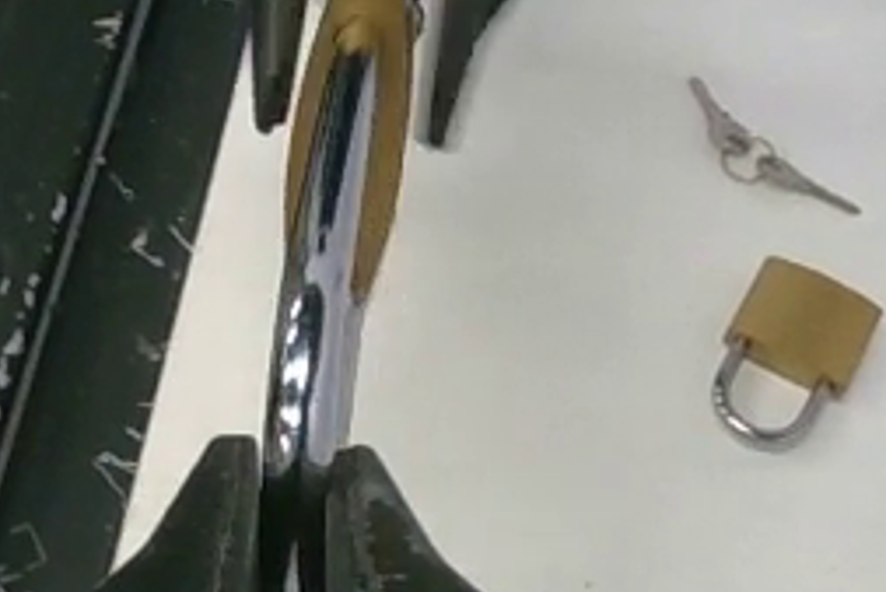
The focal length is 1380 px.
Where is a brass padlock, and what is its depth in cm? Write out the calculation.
Position in the image: (800, 327)
Edges: (727, 330), (846, 389)
Size in the image = √((846 − 727)² + (389 − 330)²) = 133 px
Physical size ≈ 3.7 cm
Depth = focal length × physical size ÷ size in the image = 1380 × 3.7 ÷ 133 = 38.4 cm
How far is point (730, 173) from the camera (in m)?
0.443
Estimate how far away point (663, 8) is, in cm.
48.1
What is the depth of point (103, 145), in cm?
46.6
